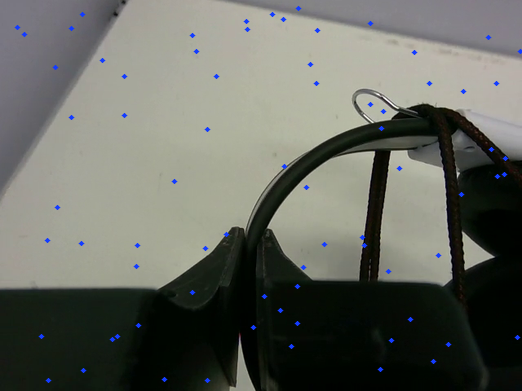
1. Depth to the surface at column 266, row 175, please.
about 390 mm
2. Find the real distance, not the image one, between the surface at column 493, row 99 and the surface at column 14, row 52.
about 622 mm
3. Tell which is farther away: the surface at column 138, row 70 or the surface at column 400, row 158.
the surface at column 138, row 70
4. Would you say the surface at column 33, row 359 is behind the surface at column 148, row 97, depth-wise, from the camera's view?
no
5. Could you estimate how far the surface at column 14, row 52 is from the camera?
about 397 mm
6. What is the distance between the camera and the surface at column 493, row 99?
about 419 mm
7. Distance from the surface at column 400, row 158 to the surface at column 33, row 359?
about 415 mm
